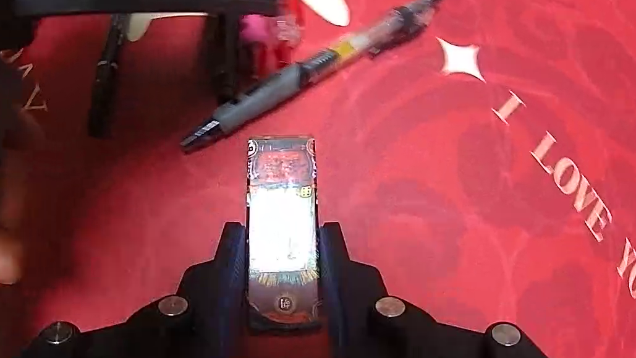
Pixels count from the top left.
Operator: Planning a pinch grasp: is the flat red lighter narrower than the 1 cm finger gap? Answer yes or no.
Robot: no
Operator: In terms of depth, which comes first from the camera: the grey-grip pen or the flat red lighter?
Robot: flat red lighter
